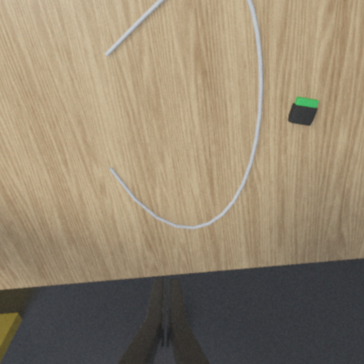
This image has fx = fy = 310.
> Determine the distance from the plug at pixel (x=303, y=111) to the surface at (x=146, y=30).
18.2cm.
> Along the viewing direction, how far away is the plug at pixel (x=303, y=111)?
33.7cm.
> What is the distance between the camera and the surface at (x=7, y=207)?
41.2cm.
> Given the surface at (x=190, y=311) and the surface at (x=9, y=179), return the one farther from the camera.
The surface at (x=190, y=311).
